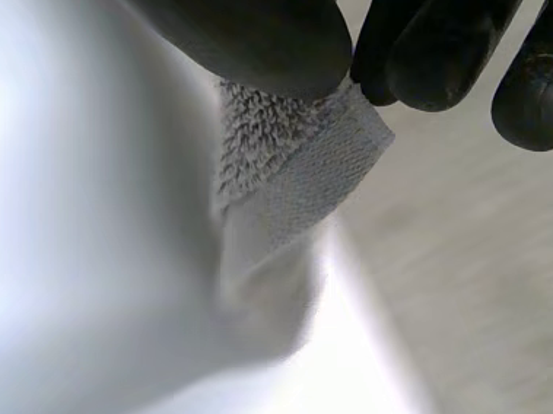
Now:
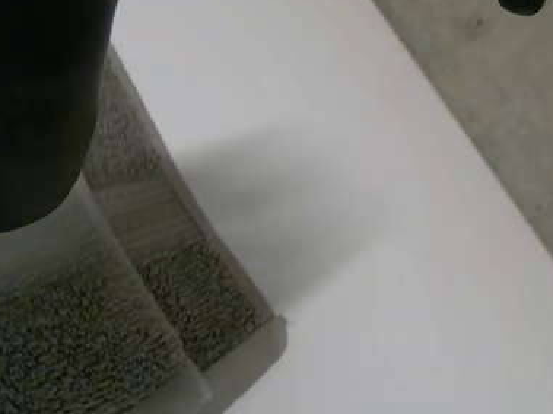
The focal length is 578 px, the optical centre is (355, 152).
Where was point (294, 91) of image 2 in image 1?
[149, 316]
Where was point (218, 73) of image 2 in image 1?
[69, 306]
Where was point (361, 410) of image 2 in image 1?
out of view
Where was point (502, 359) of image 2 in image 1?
out of view
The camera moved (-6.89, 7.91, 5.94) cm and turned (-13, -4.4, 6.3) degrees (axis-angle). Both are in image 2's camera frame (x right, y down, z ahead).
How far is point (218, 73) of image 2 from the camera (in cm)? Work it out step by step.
Match in image 1: (69, 306)
Lens distortion: small
With the camera's turn undone = (69, 306) rotated by (13, 4.4, -6.3) degrees = (142, 195)
Disparity in y = 195 - 73 = 122 px
Pixels from centre = 195 - 152 = 43 px
Depth = (focal length * move down - pixels from centre * move ahead) / disparity = (578 * 7.91 - 43 * 5.94) / 122 = (4571.98 - 255.42) / 122 = 4316.56 / 122 = 35.4 cm
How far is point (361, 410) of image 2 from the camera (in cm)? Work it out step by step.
Match in image 1: out of view, so can't triangulate
Depth by eye ≈ 27.8 cm
